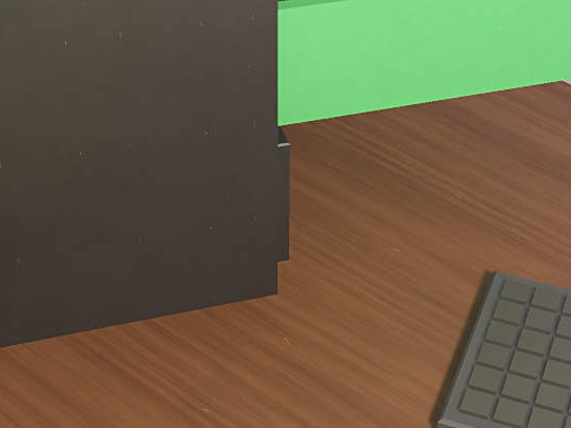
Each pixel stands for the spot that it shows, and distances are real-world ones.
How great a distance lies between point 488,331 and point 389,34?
0.599ft

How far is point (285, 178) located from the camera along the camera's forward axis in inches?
29.34

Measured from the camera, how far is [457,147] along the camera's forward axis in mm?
897

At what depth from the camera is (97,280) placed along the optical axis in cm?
73.5

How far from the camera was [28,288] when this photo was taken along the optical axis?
72.5cm

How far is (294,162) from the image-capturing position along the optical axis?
0.883m

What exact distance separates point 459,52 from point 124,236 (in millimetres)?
217

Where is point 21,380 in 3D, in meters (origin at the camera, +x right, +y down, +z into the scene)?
(-0.151, 0.095, 0.729)

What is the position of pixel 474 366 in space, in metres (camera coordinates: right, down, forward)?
(0.108, 0.087, 0.715)

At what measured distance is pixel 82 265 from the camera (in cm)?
72.5

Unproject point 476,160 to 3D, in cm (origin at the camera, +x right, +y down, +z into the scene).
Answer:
(13.4, -3.8, 88.6)

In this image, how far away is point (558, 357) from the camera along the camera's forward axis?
0.721 m

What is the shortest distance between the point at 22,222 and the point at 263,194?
0.136 meters

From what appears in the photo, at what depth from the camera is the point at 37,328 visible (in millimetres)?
747

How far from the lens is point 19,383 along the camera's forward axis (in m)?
0.727
